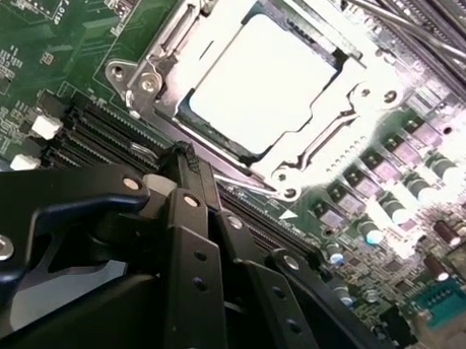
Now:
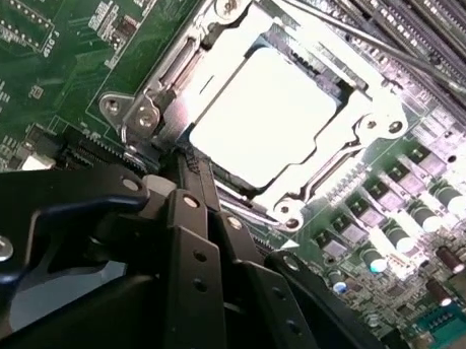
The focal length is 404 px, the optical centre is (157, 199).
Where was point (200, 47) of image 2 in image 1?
[200, 14]
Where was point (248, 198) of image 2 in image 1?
[246, 165]
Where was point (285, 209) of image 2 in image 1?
[283, 177]
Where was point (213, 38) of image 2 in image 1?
[212, 5]
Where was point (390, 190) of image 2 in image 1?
[385, 159]
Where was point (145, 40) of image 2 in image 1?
[149, 8]
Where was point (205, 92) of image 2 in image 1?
[205, 58]
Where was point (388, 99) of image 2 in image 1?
[382, 68]
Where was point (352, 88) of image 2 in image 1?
[347, 56]
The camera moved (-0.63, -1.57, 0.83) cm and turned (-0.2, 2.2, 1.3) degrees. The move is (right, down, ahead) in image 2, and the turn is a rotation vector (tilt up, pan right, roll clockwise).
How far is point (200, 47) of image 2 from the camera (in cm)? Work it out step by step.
Match in image 1: (200, 14)
Lens distortion: small
Corrected for the turn = (200, 14) rotated by (0.2, -2.2, -1.3) degrees = (180, 12)
Parallax in y = 12 - 47 = -35 px
Pixels from centre = 12 - 199 = -187 px
Depth = (focal length × move down - pixels from centre × move ahead) / parallax = (404 × (-1.57) - (-187) × 0.83) / (-35) = (-634.28 - (-155.21)) / (-35) = -479.07 / (-35) = 13.7 cm
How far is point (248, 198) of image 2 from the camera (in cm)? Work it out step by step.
Match in image 1: (246, 165)
Lens distortion: small
Corrected for the turn = (246, 165) rotated by (0.2, -2.2, -1.3) degrees = (229, 162)
Parallax in y = 162 - 198 = -36 px
Pixels from centre = 162 - 199 = -37 px
Depth = (focal length × move down - pixels from centre × move ahead) / parallax = (404 × (-1.57) - (-37) × 0.83) / (-36) = (-634.28 - (-30.71)) / (-36) = -603.57 / (-36) = 16.8 cm
